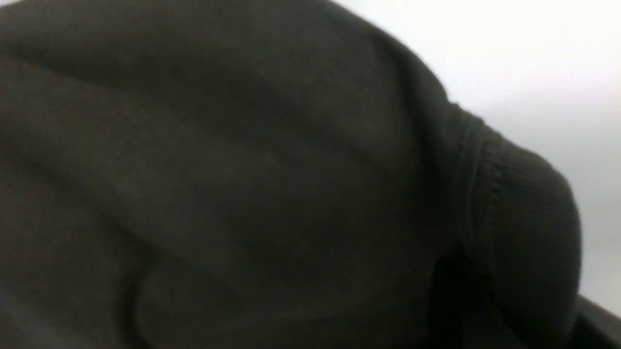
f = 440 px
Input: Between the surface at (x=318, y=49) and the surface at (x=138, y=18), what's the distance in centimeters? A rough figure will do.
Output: 5 centimeters
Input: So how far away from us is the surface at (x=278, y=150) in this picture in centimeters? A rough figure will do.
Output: 11 centimeters
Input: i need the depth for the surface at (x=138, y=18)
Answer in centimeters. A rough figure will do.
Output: 11 centimeters
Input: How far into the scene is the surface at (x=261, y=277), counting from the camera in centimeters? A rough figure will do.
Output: 12 centimeters
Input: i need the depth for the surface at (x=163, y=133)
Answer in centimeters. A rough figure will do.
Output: 12 centimeters
